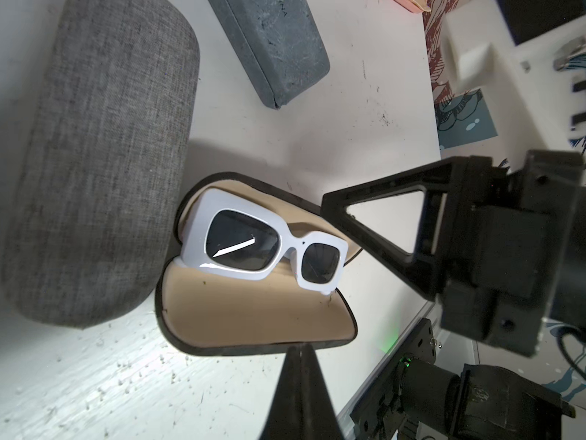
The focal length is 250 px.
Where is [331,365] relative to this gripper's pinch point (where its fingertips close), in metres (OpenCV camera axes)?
(0.038, 0.091, 0.159)

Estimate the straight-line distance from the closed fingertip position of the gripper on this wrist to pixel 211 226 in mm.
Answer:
72

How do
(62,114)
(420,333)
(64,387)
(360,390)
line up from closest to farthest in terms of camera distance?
1. (62,114)
2. (64,387)
3. (360,390)
4. (420,333)

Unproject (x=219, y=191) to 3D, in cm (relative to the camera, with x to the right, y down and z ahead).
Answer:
(-3.7, -1.3, 12.5)

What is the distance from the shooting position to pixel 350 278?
0.913 feet

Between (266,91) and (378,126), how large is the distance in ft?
0.62

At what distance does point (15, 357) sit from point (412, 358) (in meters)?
0.37

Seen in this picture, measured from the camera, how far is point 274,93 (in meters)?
0.18

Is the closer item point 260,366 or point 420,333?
point 260,366

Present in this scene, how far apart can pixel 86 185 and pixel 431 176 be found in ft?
0.50

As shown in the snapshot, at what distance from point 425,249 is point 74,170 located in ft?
0.50

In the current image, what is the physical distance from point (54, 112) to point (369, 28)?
354mm

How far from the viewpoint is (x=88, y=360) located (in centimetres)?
13.5

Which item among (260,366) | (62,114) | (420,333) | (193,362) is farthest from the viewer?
(420,333)

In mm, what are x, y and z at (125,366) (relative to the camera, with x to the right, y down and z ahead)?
(-96, 79, 145)

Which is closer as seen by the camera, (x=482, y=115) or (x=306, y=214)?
(x=306, y=214)

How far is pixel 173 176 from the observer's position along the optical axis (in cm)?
12.1

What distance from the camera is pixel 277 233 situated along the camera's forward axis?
0.478ft

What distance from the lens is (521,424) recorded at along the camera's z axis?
23.3 cm

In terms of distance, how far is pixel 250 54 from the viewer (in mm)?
181

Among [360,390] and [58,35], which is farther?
[360,390]

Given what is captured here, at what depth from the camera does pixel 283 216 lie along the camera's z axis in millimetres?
149

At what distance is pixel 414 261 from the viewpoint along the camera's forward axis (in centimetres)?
11.7

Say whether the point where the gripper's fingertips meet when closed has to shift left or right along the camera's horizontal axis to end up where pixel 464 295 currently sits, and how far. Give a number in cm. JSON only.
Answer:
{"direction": "right", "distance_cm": 6.7}

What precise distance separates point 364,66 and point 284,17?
6.38 inches

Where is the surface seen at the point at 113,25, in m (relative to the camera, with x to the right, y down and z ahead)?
(-0.077, -0.078, 0.106)

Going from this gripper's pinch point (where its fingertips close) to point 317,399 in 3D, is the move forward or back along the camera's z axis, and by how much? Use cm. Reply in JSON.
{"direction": "back", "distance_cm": 2.8}
